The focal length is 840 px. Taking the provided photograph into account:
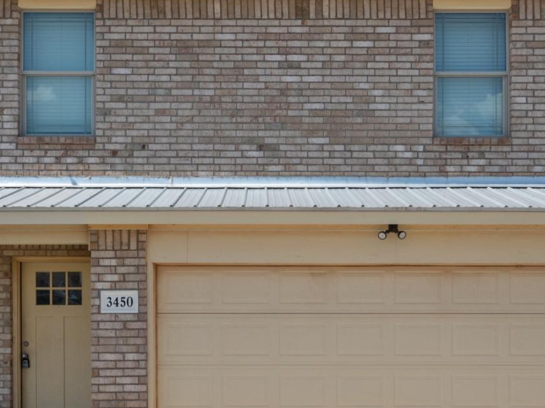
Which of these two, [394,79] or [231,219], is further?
[394,79]

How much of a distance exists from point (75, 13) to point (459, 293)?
18.8ft

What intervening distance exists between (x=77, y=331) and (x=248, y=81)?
149 inches

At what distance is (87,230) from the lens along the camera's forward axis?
9025 mm

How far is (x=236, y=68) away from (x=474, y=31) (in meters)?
3.01

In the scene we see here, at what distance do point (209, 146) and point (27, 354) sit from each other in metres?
3.45

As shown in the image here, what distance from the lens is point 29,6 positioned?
10.2 m

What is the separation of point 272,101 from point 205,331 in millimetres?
2900

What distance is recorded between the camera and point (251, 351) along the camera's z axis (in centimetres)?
922

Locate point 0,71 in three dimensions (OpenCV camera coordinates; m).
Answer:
(-3.31, -1.61, 10.14)

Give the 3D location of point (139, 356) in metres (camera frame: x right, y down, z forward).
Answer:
(-1.42, 1.63, 8.94)

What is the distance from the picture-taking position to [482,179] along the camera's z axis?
10089 mm

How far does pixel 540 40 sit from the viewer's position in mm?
10221

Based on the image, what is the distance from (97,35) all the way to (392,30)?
3611 mm

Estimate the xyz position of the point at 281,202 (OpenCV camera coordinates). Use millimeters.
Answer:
(93, -14, 8853)

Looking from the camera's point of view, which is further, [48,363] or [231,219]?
[48,363]

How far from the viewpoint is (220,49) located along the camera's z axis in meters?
10.2

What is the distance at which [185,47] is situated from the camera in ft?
33.3

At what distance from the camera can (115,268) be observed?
8992mm

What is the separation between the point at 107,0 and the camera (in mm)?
10186
